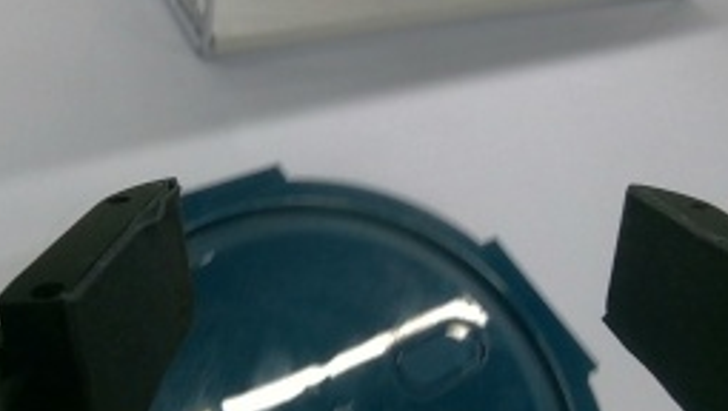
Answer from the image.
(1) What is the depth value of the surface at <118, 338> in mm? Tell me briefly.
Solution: Somewhere near 79 mm.
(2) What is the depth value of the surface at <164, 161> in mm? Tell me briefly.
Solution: Somewhere near 269 mm.
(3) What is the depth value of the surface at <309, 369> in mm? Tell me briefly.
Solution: Somewhere near 155 mm.
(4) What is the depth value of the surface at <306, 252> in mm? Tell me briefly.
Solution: Somewhere near 177 mm.
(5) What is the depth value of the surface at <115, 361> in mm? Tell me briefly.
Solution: Somewhere near 79 mm.
